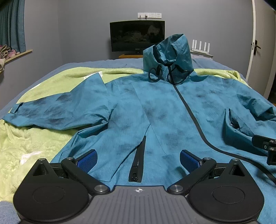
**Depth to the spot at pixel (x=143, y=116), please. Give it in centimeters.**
~39 centimetres

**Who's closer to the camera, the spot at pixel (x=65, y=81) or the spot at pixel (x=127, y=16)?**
the spot at pixel (x=65, y=81)

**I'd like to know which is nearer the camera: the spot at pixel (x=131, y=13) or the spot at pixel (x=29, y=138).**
the spot at pixel (x=29, y=138)

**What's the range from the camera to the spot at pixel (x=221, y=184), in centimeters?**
~6 centimetres

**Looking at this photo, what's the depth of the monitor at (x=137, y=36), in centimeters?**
~185 centimetres

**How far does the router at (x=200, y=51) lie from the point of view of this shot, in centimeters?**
~192 centimetres

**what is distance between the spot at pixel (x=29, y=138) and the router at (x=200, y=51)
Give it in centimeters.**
~258 centimetres

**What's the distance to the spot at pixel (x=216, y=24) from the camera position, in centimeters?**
~153 centimetres

